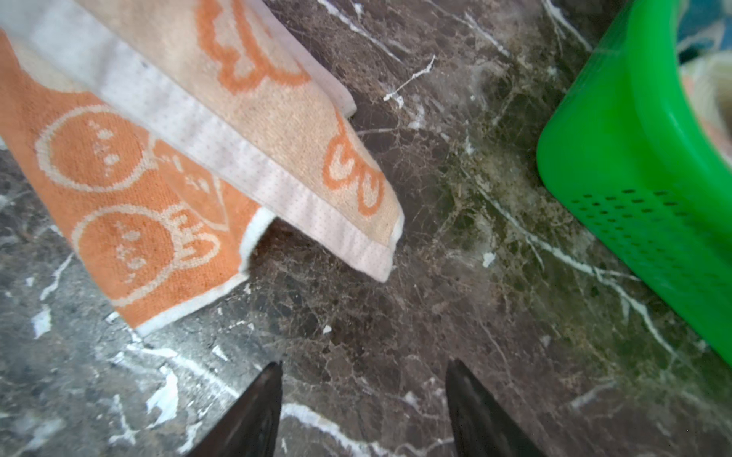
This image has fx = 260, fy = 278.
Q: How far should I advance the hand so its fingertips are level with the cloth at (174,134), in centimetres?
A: 2.3 cm.
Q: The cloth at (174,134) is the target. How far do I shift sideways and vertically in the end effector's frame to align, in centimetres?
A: 5.8 cm to the left / 7.6 cm up.
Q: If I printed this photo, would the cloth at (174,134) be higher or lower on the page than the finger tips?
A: Higher.
